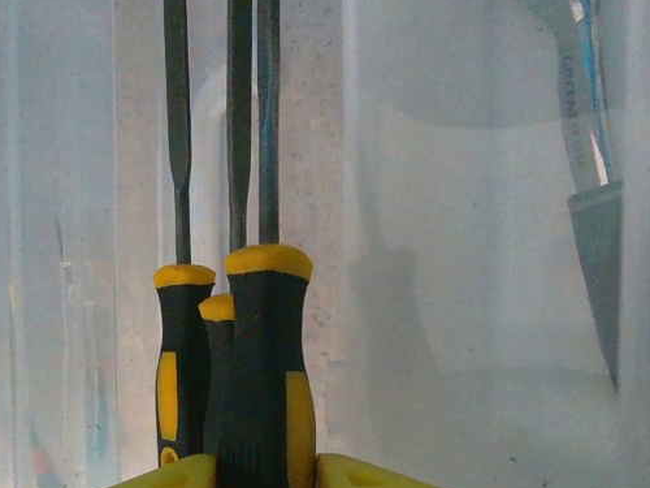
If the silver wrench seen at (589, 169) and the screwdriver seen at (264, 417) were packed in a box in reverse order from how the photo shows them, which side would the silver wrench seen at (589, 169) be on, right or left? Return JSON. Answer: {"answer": "left"}
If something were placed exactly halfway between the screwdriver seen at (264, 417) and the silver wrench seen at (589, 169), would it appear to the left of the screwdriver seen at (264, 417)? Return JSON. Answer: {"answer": "no"}
